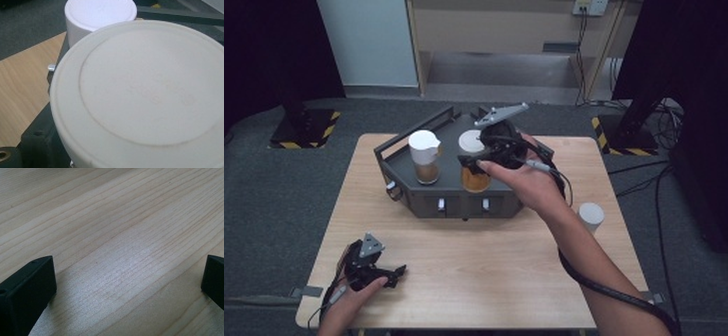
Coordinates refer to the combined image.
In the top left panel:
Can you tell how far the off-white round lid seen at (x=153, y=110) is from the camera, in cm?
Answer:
5.6 cm
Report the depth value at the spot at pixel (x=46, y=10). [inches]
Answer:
63.5 in
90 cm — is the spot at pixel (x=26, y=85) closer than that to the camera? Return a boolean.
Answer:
True
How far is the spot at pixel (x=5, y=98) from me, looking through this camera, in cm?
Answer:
41.1 cm
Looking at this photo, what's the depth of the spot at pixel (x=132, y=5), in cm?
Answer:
18.2 cm
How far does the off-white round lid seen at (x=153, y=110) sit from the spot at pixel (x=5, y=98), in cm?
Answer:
40.6 cm
